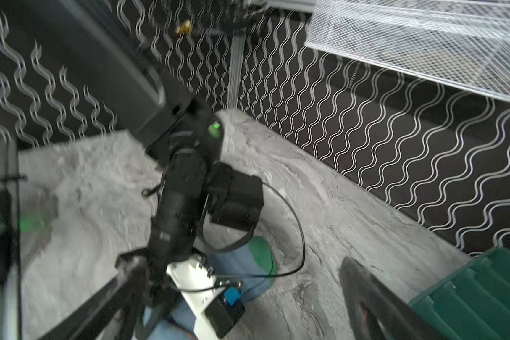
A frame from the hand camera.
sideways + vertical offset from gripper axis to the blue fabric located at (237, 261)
Left by 9 mm; down by 231 mm.

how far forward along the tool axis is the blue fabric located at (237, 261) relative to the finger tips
181 mm.

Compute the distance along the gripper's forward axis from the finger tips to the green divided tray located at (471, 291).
125 mm.

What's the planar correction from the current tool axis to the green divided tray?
Right by 360 mm; down by 227 mm.

